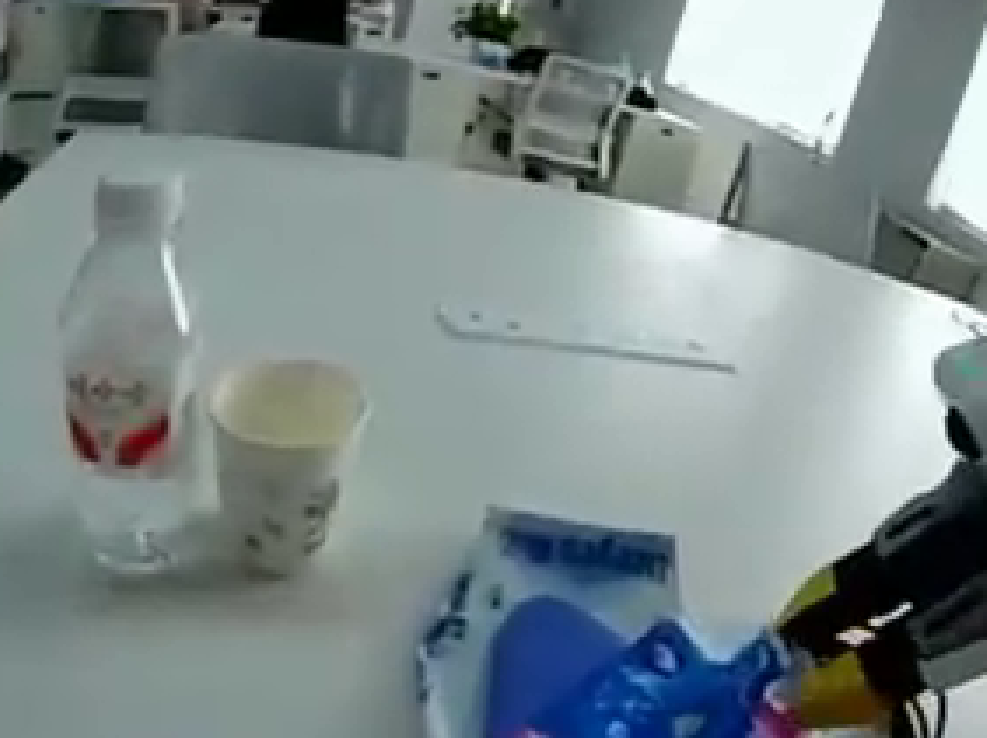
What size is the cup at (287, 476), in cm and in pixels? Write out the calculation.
True size ≈ 9.6 cm
Edge pixels: (287, 362), (287, 575)
Size in pixels = 575 - 362 = 213 px
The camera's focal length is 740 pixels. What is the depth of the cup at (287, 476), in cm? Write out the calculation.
Distance from the camera = focal length × true size / size in pixels = 740 × 9.6 / 213 = 33.4 cm
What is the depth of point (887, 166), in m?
2.633
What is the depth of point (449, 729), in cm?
27.3
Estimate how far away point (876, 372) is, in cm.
78.8
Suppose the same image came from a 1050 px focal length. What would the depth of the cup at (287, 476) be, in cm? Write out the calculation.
Distance from the camera = focal length × true size / size in pixels = 1050 × 9.6 / 213 = 47.3 cm
